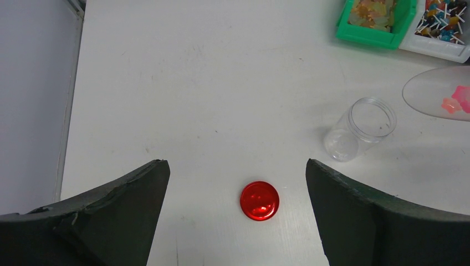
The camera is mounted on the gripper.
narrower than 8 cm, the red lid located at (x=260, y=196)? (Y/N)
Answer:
Y
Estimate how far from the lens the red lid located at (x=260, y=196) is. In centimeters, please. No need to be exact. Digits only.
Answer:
39
